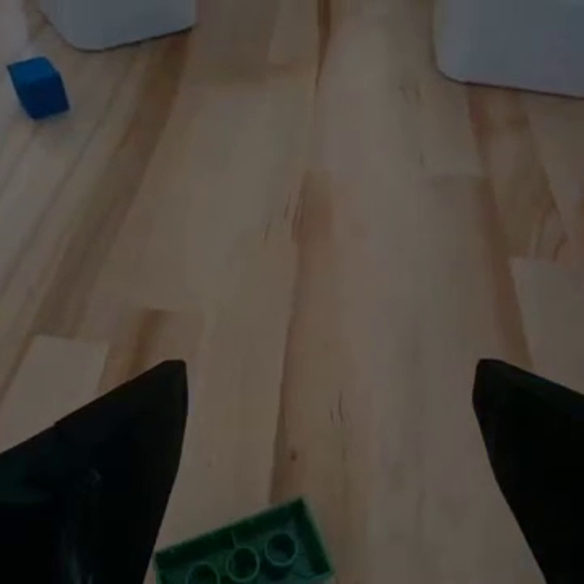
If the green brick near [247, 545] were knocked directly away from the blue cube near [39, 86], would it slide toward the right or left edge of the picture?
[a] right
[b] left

a

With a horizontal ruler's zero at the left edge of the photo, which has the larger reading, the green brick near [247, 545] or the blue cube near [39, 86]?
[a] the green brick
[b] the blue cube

a

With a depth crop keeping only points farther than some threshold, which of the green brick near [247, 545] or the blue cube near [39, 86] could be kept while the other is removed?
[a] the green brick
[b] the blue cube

b

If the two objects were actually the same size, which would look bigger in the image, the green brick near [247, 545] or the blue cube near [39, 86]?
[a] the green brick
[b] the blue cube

a

